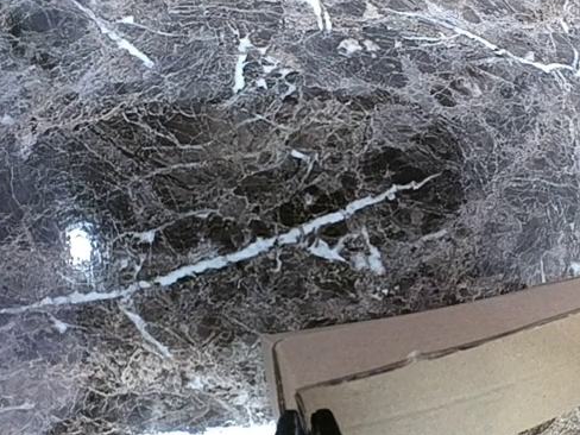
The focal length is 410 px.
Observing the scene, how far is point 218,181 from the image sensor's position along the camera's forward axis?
219mm

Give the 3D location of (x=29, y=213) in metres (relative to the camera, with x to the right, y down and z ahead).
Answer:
(-0.149, -0.002, 0.201)

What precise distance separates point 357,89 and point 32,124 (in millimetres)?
200

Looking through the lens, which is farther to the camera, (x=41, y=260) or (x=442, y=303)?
(x=442, y=303)

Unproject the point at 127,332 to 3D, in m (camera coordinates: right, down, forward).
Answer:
(-0.087, 0.061, 0.200)

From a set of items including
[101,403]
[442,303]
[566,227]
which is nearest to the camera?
[101,403]

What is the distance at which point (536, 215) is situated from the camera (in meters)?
0.246

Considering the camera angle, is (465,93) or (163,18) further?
(465,93)

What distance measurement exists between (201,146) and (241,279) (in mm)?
76

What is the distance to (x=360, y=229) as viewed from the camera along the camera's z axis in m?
0.226

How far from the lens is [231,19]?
235 millimetres

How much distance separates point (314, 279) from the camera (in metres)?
0.218

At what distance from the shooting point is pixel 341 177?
22.9cm

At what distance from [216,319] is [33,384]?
0.117 metres

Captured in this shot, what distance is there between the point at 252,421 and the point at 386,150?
6.80 inches

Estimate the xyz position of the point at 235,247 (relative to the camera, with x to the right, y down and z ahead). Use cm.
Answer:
(-2.9, 1.6, 21.5)

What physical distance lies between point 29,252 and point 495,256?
280mm

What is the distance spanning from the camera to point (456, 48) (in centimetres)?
25.7

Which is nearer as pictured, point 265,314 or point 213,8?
point 265,314

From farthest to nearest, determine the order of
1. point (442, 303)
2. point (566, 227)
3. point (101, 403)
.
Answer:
point (566, 227)
point (442, 303)
point (101, 403)

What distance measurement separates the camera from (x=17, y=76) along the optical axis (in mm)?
210

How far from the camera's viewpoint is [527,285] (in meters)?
0.236

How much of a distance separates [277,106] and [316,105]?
23 millimetres
